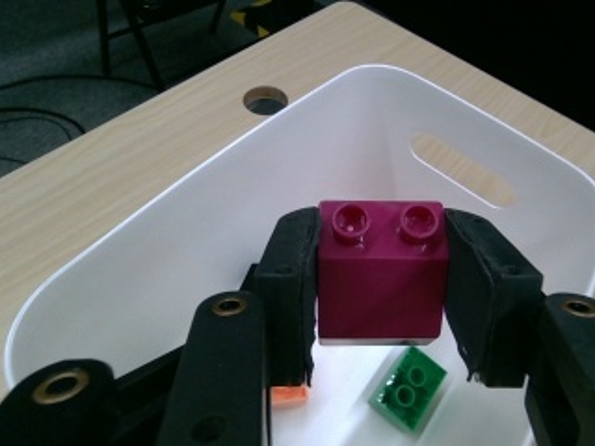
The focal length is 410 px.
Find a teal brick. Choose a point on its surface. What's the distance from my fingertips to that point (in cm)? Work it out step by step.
Where the fingertips would meet: pixel (381, 249), depth: about 11.4 cm
Teal brick: pixel (404, 394), depth: about 27.0 cm
Forward = object depth - fingertip depth = 27.0 - 11.4 = 15.6 cm
Right of the fingertips: about 2.9 cm
Down from the fingertips: about 10.8 cm
Straight-line distance = sqrt(forward^2 + right^2 + down^2) = sqrt(15.6^2 + 2.9^2 + 10.8^2) = 19.2 cm
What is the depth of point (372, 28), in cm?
55.9
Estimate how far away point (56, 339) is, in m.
0.167
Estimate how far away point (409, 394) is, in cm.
26.9
